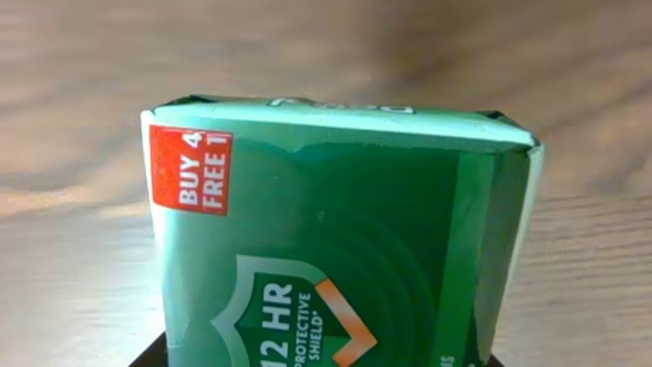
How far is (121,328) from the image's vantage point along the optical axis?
0.22 metres

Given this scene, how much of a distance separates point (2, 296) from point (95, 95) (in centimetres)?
12.1

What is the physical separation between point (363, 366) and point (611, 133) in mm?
151

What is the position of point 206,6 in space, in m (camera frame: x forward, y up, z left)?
(0.180, 0.069, 0.047)

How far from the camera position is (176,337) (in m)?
0.07

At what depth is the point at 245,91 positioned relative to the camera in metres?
0.19

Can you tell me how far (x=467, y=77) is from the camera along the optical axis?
0.564 ft

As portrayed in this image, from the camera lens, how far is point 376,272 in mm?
61

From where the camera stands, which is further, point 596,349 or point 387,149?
point 596,349

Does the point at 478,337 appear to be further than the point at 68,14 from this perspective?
No

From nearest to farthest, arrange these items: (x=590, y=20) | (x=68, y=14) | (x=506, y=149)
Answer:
(x=506, y=149), (x=590, y=20), (x=68, y=14)

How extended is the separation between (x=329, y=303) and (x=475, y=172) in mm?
26

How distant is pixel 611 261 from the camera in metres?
0.18

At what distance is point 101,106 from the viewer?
0.20 m

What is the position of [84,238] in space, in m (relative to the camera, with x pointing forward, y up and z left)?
(0.214, -0.026, 0.114)

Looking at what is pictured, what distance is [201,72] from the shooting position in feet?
0.61

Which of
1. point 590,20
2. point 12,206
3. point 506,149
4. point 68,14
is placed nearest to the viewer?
point 506,149

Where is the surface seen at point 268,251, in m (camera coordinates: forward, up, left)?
(0.061, -0.009, 0.008)

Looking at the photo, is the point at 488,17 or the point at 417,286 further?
the point at 488,17

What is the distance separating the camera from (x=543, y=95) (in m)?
0.17

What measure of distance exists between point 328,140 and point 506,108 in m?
0.13

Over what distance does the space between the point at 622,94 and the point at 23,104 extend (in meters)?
0.24

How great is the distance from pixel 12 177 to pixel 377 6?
0.18m
